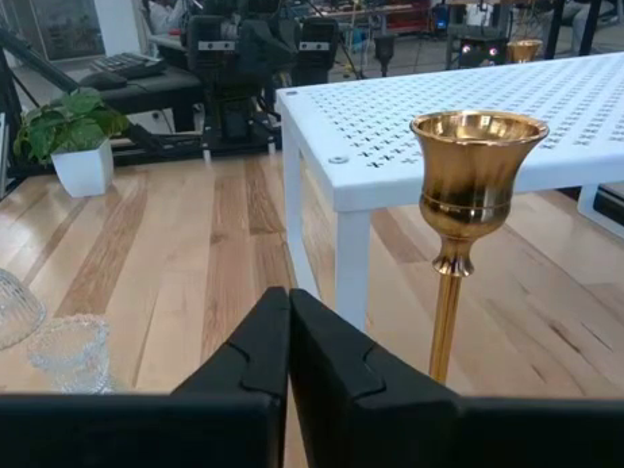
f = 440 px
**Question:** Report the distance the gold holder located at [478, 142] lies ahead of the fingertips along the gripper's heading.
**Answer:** roughly 1.8 centimetres

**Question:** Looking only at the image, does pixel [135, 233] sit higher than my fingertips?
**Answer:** yes

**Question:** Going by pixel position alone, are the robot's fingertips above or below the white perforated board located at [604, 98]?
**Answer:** below

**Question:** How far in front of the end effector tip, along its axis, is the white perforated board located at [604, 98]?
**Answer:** roughly 18.2 centimetres

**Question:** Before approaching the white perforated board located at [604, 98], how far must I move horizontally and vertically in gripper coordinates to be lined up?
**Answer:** right 20.6 centimetres, up 3.8 centimetres

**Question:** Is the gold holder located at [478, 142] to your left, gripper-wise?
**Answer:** no

